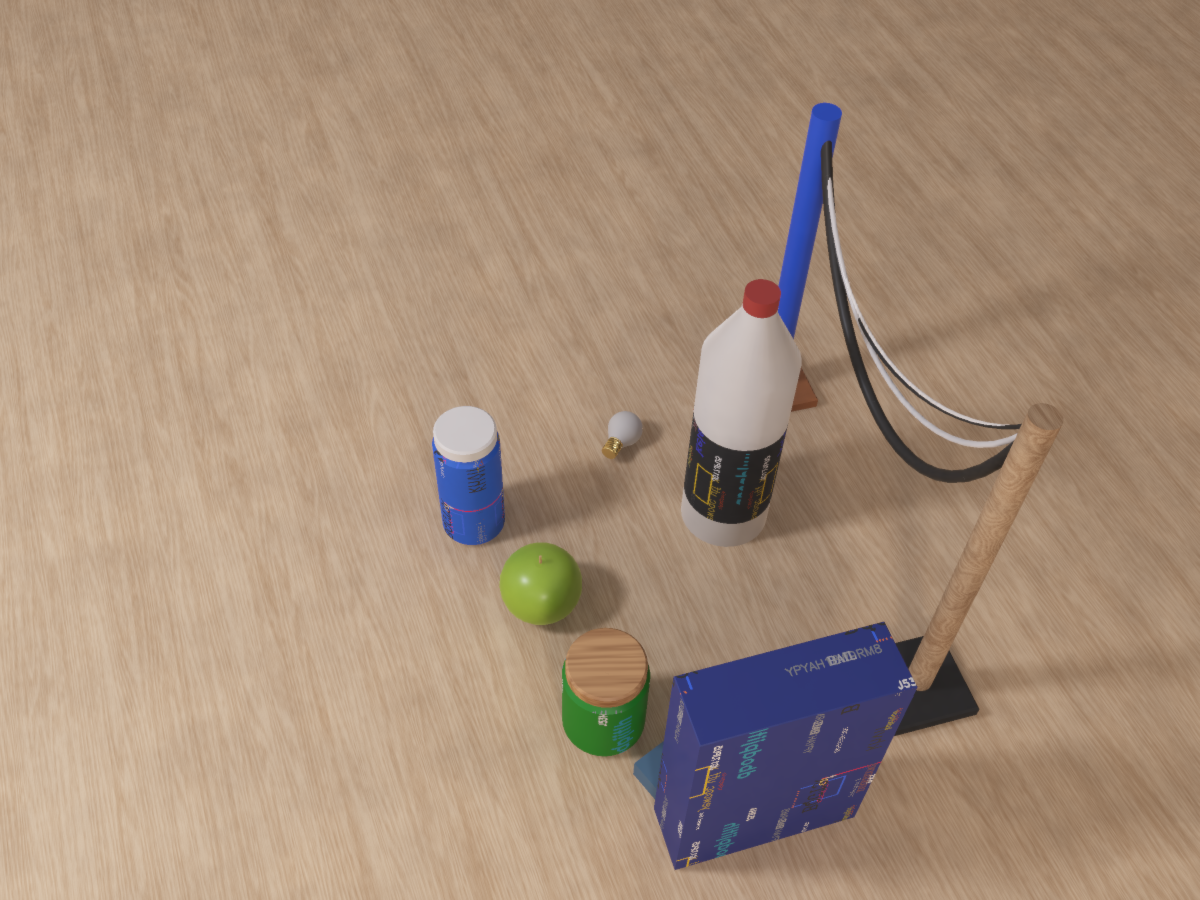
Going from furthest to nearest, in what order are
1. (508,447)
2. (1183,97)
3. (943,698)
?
(1183,97) → (508,447) → (943,698)

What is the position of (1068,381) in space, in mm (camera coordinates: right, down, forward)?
(528, -77, 1372)

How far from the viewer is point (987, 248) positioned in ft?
4.946

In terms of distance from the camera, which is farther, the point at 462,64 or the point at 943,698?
the point at 462,64

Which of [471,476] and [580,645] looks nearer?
[580,645]

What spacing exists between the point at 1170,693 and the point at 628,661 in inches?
20.51

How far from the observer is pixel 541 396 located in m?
1.340

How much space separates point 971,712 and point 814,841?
193 mm

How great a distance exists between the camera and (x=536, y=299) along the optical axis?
1433 millimetres

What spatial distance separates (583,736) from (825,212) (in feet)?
1.684

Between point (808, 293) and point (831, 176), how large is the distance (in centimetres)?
36.8

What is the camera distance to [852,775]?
38.02 inches

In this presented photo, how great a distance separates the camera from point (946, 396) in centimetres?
135.4

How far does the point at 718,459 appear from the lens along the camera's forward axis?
3.673 feet

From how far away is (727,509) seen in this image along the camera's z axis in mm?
1172

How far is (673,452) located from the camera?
1.295 meters

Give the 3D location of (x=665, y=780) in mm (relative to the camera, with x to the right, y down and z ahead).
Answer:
(52, 264, 973)
